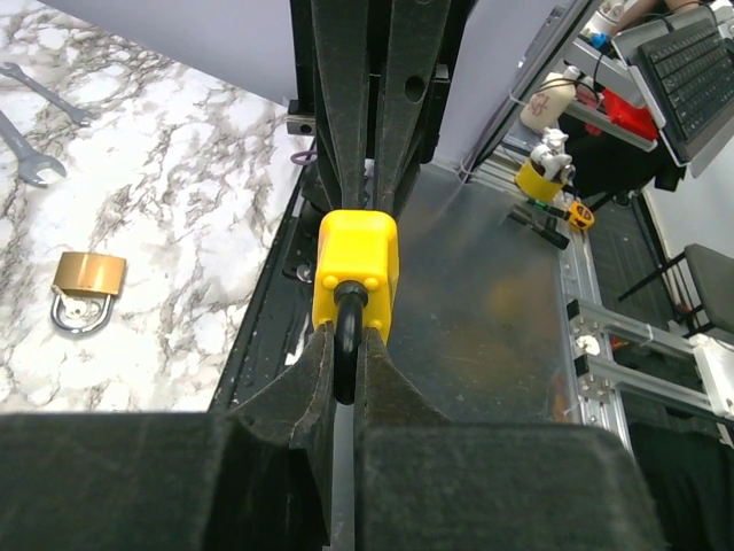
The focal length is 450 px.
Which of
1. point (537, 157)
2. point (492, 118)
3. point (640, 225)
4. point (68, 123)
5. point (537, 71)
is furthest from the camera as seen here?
point (640, 225)

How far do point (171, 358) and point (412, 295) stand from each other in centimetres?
34.6

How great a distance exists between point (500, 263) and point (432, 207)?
157 mm

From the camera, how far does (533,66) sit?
2.321 ft

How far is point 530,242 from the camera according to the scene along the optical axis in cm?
85.9

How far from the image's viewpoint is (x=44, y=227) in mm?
535

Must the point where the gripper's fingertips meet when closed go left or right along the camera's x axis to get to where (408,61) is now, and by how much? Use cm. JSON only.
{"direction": "right", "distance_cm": 2.1}

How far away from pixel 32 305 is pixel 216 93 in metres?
0.462

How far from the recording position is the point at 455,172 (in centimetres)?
89.4

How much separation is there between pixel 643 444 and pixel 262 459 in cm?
90.4

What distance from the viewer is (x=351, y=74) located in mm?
171

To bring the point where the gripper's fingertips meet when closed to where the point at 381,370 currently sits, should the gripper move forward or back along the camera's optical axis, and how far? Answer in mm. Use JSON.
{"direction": "back", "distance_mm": 46}

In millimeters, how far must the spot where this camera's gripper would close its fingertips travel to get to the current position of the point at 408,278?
555

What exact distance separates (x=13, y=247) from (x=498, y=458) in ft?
2.089

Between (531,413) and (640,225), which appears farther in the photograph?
(640,225)

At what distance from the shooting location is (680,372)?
82.1cm

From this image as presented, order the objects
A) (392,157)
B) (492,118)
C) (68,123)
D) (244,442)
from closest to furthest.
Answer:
(244,442) < (392,157) < (68,123) < (492,118)

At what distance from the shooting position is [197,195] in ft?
2.106

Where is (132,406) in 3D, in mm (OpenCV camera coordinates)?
(-250, 132, 469)

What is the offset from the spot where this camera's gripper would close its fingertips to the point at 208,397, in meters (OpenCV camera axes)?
(-0.175, 0.112, 0.352)

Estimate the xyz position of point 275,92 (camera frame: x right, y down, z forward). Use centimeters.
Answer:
(-17.6, -35.2, 83.6)

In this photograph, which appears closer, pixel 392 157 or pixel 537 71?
pixel 392 157

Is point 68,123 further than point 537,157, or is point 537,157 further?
point 537,157

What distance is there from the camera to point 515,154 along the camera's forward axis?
1.011m

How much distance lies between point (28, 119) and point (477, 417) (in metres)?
0.735

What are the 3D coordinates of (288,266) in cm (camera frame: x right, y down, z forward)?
(-11.4, -2.0, 62.9)

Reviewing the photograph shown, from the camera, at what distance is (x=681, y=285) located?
2.303m
